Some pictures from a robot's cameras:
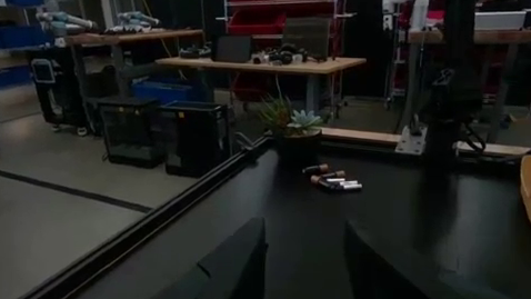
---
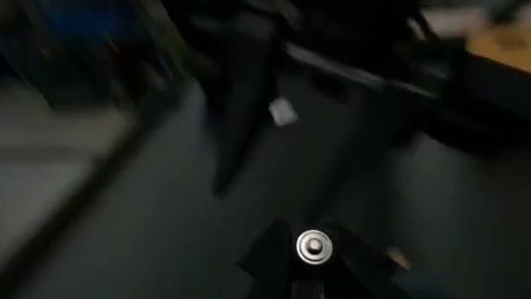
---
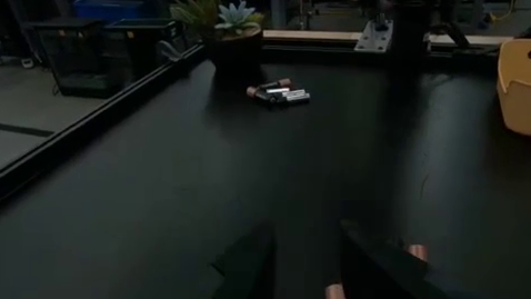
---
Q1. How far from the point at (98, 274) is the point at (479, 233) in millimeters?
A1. 291

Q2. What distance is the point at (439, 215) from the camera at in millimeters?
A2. 289

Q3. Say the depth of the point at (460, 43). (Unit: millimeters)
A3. 559

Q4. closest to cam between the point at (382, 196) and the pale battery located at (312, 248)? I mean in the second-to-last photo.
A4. pale battery located at (312, 248)

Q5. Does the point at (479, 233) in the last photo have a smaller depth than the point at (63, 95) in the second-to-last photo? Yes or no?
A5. Yes.

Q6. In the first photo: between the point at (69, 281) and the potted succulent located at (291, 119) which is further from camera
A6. potted succulent located at (291, 119)

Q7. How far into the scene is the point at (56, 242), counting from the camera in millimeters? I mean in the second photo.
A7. 420

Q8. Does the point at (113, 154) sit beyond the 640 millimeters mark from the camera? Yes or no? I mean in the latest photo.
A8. No.

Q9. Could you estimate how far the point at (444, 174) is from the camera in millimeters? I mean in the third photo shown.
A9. 332

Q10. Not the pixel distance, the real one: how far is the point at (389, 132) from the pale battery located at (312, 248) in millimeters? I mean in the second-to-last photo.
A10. 89

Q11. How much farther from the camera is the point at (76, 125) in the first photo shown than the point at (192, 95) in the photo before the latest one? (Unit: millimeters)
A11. 3039

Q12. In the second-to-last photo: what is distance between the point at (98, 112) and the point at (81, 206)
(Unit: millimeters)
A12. 2421

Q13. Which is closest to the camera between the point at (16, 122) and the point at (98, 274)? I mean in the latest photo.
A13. point at (98, 274)

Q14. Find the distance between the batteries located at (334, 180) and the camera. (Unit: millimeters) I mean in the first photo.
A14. 617

